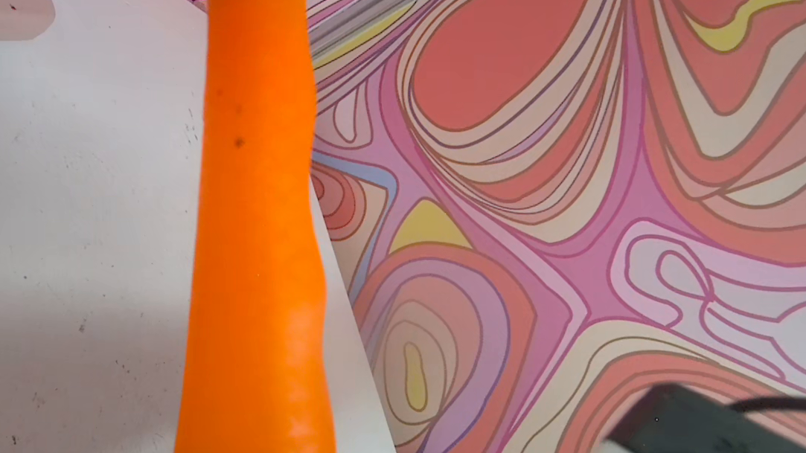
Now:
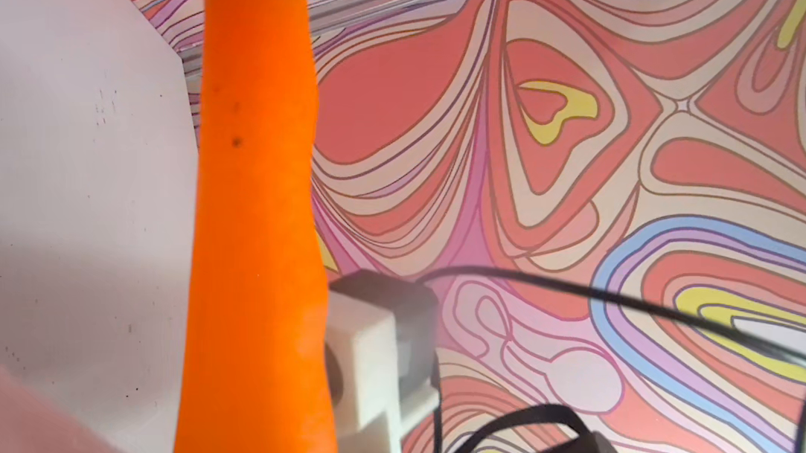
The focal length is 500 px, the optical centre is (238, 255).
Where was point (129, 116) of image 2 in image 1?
hidden
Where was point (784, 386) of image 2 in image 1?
out of view
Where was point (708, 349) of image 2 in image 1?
out of view
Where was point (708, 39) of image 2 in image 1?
out of view
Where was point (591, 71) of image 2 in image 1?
out of view
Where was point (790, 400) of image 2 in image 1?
out of view
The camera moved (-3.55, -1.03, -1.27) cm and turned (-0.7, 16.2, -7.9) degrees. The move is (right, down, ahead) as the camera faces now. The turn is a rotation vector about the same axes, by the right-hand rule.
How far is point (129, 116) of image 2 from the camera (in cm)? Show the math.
Match in image 1: hidden, so can't triangulate
Depth by eye ≈ 56.1 cm
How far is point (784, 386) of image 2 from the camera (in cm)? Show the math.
Match in image 1: out of view, so can't triangulate
Depth by eye ≈ 63.1 cm
